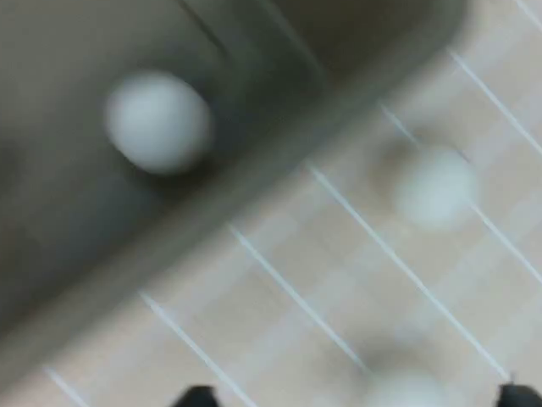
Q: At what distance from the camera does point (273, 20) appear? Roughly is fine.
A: 37 centimeters
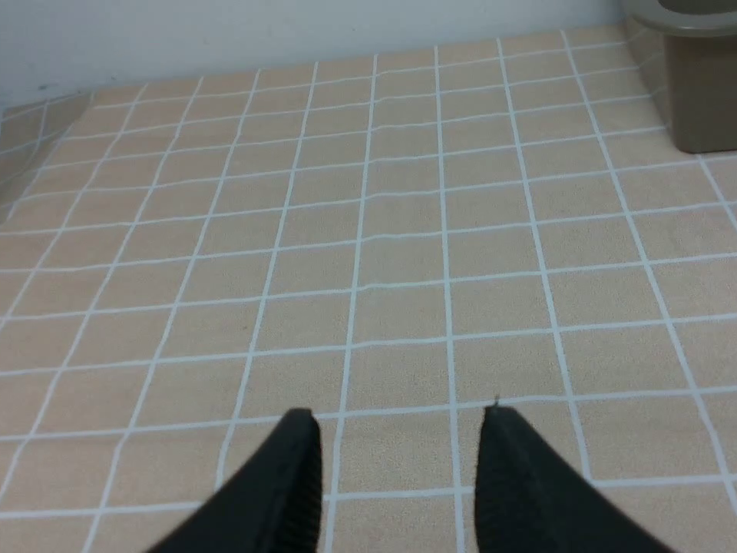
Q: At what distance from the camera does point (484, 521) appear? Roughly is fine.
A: 10 centimeters
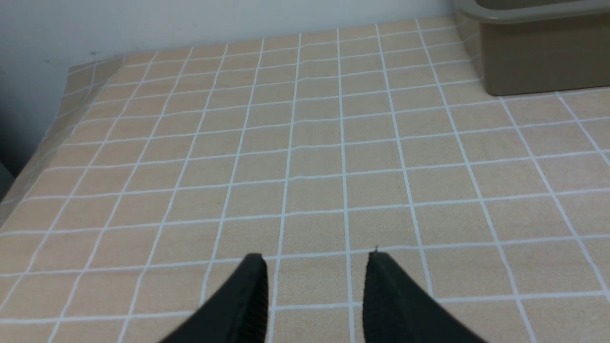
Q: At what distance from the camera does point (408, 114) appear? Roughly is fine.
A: 40 centimeters
